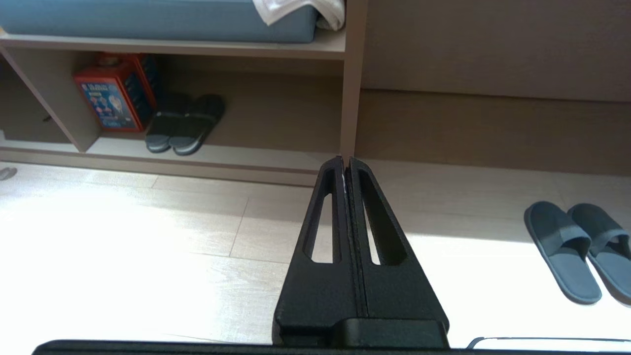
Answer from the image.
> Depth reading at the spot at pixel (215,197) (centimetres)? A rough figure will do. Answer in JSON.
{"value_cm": 95}
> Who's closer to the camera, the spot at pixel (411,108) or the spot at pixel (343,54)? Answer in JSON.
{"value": "spot at pixel (343,54)"}
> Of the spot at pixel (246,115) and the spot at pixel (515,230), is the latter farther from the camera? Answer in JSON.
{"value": false}
